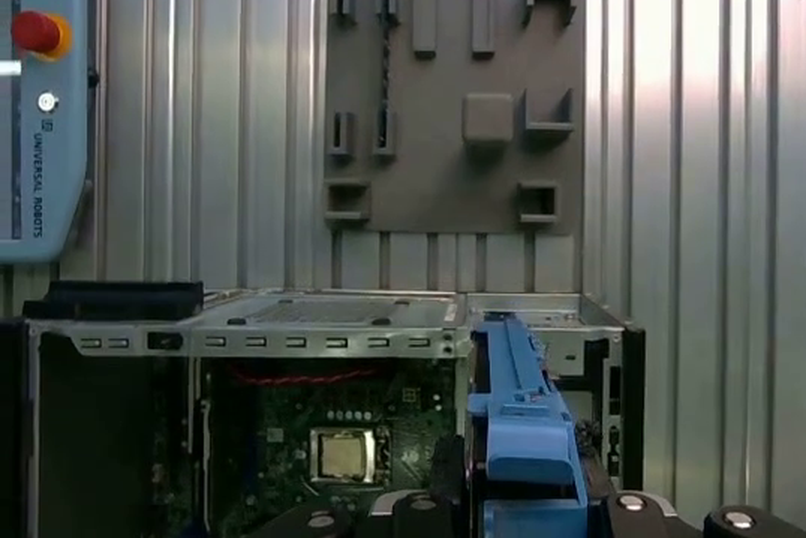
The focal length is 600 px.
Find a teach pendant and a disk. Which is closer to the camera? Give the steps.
Teach pendant: pixel (38, 68), depth ≈ 45.0 cm
Disk: pixel (517, 420), depth ≈ 13.4 cm
Comparison: 13.4 < 45.0
Closer to the camera: disk
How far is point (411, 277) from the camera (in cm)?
48.8
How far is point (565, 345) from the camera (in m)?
0.32
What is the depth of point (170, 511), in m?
0.47
